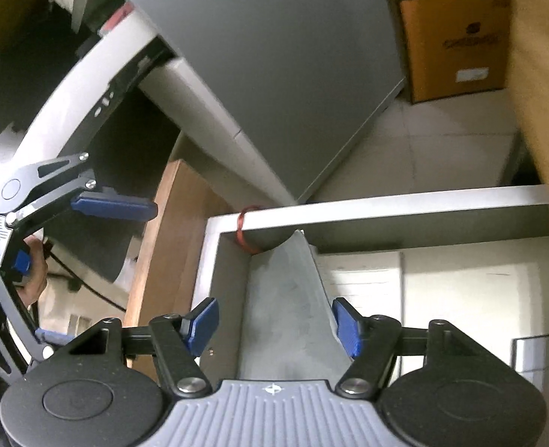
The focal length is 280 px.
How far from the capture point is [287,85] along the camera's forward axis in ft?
1.24

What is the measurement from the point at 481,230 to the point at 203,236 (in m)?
0.23

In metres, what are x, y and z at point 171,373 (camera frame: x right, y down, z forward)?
(-0.026, 0.037, 0.059)

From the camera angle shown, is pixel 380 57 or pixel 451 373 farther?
pixel 380 57

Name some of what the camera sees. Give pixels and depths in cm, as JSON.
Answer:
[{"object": "grey panel", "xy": [282, 78], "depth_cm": 36.3}]

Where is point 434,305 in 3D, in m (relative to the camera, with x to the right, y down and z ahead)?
(0.134, 0.066, 0.199)

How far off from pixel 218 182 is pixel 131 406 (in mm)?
754

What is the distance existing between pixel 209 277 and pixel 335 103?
0.39 m

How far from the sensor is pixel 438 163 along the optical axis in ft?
1.73

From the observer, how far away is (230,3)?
0.825 feet

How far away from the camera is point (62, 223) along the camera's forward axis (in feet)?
1.51

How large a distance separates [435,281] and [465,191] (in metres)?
0.08

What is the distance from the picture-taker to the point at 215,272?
223mm

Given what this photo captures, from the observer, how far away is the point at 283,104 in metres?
0.39

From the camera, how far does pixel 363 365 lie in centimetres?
6.4

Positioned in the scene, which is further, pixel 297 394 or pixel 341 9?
pixel 341 9

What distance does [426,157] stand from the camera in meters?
0.55
